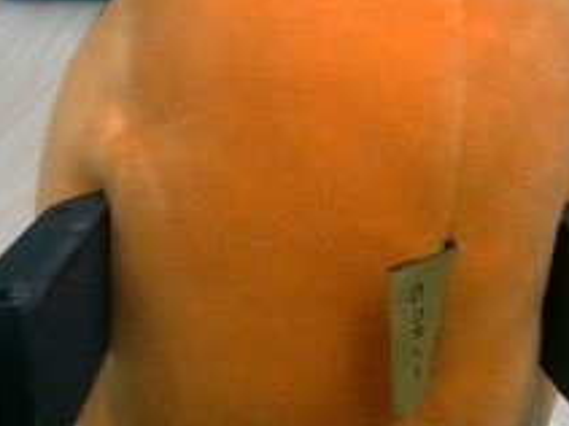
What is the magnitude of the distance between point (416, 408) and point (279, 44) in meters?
0.047

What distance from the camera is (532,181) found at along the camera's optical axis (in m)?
0.070

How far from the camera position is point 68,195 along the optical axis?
0.088m

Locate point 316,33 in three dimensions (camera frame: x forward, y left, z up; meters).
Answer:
(0.064, -0.004, 0.020)

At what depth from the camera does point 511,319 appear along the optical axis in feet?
0.244

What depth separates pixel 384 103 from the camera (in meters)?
0.063

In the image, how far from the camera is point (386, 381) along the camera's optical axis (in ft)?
0.234

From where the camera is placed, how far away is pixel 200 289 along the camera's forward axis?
2.80 inches

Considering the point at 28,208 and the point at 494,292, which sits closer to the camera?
the point at 494,292

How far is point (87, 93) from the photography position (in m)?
0.081

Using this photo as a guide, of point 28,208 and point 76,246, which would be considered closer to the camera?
point 76,246

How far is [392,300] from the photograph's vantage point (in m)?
0.065

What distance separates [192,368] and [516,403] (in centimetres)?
4.3

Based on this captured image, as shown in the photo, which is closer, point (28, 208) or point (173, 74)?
point (173, 74)

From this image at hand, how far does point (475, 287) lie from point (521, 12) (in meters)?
0.032

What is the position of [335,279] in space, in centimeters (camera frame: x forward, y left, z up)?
(6.8, -0.6, -0.7)

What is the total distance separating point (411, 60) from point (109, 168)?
0.041m

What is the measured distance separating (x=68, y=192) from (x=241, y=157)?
0.035 meters

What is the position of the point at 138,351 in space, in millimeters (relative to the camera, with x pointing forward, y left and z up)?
(78, 20, -19)

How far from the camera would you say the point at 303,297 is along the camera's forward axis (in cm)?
6.8
